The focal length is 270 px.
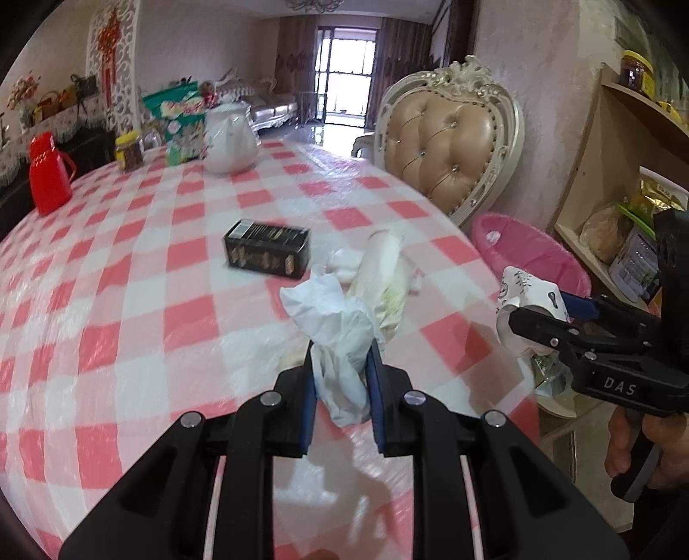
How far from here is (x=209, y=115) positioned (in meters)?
0.39

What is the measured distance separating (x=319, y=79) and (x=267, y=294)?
585.0cm

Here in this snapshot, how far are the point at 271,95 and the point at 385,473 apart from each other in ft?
19.31

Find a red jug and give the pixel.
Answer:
[49,172]

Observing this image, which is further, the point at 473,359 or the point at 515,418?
the point at 473,359

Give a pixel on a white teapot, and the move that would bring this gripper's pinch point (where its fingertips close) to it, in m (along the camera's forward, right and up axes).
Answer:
(230, 140), offset (0.277, -0.210, 0.298)

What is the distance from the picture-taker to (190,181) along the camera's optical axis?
451 mm

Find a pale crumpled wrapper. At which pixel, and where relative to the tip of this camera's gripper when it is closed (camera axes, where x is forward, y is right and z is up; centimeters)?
(387, 275), offset (7.1, 3.4, 4.0)

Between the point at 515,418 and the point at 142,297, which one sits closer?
the point at 515,418

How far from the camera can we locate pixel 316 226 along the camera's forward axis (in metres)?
0.35

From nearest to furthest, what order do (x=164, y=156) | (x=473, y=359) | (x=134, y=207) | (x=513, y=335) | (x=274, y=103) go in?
(x=513, y=335) → (x=473, y=359) → (x=134, y=207) → (x=164, y=156) → (x=274, y=103)

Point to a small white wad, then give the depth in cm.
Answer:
[344,260], 25.7 cm

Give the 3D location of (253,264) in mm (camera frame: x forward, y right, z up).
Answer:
(263, -93, 19)

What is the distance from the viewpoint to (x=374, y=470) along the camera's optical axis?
143 mm

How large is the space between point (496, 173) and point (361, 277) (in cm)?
51.4

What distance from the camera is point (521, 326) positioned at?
0.462 feet

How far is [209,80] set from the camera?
9.430 feet

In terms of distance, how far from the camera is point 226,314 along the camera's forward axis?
0.23m

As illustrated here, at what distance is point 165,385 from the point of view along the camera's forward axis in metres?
0.17

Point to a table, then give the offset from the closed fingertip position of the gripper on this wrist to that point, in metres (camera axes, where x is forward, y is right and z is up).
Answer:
[128, 267], offset (0.125, -0.274, 0.054)

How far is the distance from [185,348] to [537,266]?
0.59m

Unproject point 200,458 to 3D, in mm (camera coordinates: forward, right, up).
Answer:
(50, -38, -46)

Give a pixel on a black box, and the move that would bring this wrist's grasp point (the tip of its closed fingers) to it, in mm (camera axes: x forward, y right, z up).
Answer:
(267,252), offset (120, -74, 64)
